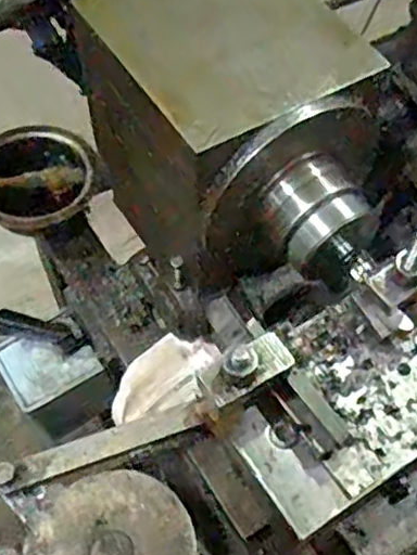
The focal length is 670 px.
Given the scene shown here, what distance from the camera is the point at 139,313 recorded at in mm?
694

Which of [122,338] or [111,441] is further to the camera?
[122,338]

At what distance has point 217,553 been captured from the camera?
0.423 meters

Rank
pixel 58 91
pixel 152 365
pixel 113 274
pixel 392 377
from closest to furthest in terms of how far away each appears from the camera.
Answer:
pixel 392 377, pixel 152 365, pixel 113 274, pixel 58 91

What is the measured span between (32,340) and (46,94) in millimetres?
1036

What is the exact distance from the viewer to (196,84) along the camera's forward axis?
66.2 centimetres

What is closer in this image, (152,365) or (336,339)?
(336,339)

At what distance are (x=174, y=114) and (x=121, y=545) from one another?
42.0 cm

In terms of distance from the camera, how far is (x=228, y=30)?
628 millimetres

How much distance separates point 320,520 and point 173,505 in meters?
0.092

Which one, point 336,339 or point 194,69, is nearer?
point 336,339

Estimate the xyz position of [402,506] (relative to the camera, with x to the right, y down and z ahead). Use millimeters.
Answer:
(130, 154, 441)

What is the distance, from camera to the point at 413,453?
0.404 meters

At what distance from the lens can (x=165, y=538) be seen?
401mm

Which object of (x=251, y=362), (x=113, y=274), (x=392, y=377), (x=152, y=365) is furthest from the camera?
(x=113, y=274)

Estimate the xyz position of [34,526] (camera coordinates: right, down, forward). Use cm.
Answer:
(-10.6, 15.2, 40.9)

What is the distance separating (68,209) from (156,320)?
5.79 inches

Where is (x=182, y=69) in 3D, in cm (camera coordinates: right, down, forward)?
(-2.4, -19.6, 64.0)

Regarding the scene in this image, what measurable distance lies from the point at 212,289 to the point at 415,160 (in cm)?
28.4

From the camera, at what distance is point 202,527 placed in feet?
1.418

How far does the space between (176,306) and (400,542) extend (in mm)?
244

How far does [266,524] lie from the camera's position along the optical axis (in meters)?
0.418

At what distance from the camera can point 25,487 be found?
1.374 feet
